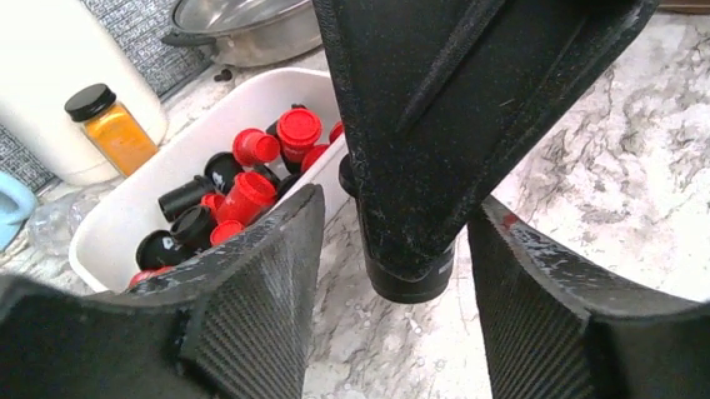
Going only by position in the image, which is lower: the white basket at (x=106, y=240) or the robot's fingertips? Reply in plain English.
In the image, the white basket at (x=106, y=240) appears lower than the robot's fingertips.
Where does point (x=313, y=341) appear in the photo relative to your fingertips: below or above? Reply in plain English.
Point (x=313, y=341) appears below the fingertips in the photo.
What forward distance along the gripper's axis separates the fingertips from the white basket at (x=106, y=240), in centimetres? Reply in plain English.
For the fingertips to be even with the white basket at (x=106, y=240), the arm must advance 10.2 cm.
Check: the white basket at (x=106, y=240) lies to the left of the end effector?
yes
